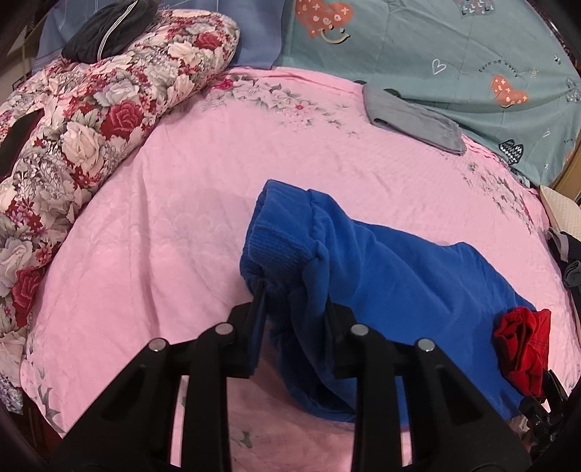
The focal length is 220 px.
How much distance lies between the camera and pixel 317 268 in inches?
3.92

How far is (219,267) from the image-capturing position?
0.555ft

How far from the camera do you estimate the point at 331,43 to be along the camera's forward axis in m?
0.425

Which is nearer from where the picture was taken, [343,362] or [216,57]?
[343,362]

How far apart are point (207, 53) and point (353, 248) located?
18.14 inches

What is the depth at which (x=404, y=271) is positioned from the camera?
0.155 meters

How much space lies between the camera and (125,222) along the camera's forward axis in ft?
0.582

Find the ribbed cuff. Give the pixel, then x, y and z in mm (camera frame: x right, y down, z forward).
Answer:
(276, 236), at (-7, 3, 105)

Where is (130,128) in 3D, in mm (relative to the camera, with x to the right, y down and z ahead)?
(-219, -141, 225)

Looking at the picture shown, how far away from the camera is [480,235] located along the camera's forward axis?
0.816 ft

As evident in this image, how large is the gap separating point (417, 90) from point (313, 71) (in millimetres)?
287

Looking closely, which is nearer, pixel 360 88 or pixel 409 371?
pixel 409 371

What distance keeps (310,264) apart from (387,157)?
292mm

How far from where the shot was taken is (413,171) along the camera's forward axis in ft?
1.007

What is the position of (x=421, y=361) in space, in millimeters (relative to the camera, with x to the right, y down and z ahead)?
(44, 44, 56)

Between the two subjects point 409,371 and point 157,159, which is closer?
point 409,371

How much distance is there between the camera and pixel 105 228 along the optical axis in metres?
0.167

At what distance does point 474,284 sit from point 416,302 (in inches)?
4.25
